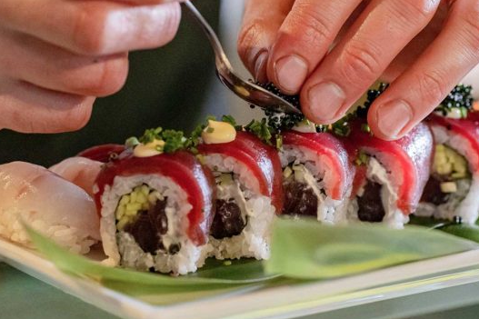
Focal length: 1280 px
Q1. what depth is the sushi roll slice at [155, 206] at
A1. 48.3 centimeters

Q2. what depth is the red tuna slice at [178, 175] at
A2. 47.7 centimeters

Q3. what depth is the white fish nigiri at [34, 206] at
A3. 49.0 centimeters

